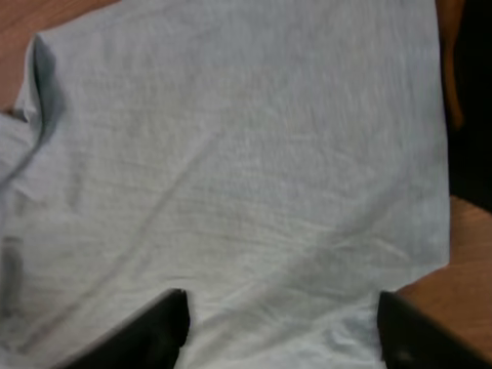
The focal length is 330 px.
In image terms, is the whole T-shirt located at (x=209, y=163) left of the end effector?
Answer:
yes
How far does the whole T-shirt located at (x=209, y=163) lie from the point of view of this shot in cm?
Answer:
22.5 centimetres
